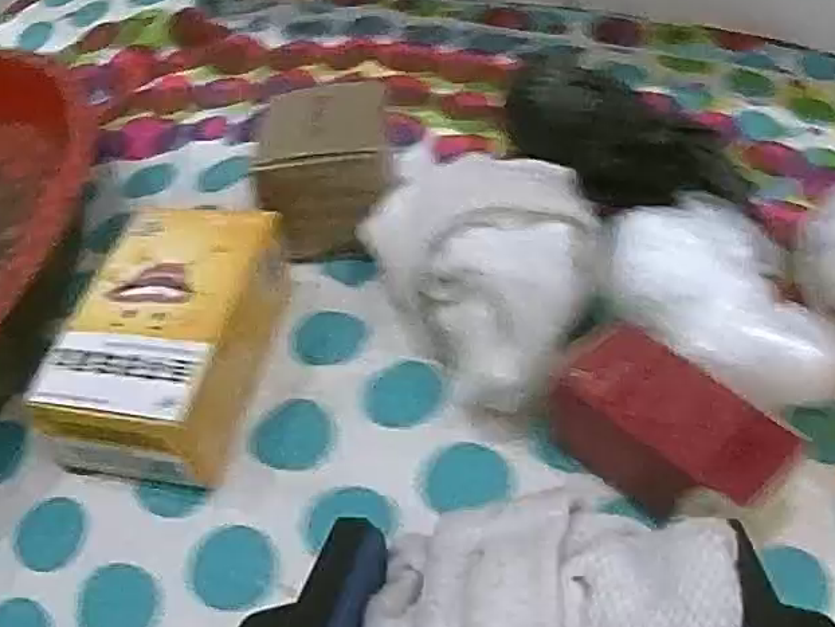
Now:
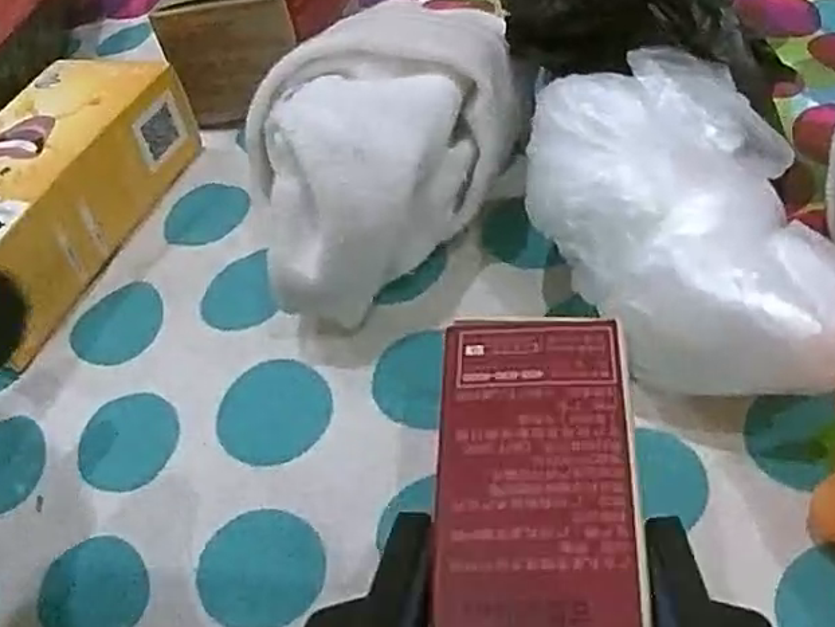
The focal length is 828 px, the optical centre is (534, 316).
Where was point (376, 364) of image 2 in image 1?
[531, 435]
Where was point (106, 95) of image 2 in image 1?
[229, 243]
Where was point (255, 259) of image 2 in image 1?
[403, 369]
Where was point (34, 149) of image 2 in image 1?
[180, 295]
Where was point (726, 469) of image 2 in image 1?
hidden
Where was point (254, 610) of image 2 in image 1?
hidden
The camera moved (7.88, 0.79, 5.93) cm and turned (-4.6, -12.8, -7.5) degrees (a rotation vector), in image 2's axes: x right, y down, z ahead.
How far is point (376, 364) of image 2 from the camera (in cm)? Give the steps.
Match in image 1: (531, 435)
Lens distortion: small
With the camera's turn undone = (531, 435) rotated by (4.6, 12.8, 7.5) degrees = (706, 380)
Parallax in x = 706 - 376 = 330 px
Pixels from centre = 706 - 534 = 172 px
Depth = (focal length × move right - pixels from centre × move ahead) / parallax = (828 × 7.88 - 172 × 5.93) / 330 = (6524.64 - 1019.96) / 330 = 5504.68 / 330 = 16.7 cm
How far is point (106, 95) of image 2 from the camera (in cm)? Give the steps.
Match in image 1: (229, 243)
Lens distortion: too large to triangulate
Depth ≈ 19.1 cm
